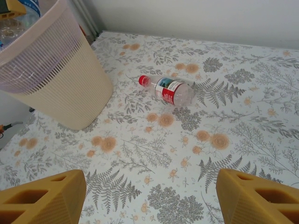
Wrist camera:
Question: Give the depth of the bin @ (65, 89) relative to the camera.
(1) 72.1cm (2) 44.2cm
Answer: (2) 44.2cm

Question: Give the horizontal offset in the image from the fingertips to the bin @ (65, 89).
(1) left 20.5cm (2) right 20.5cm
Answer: (1) left 20.5cm

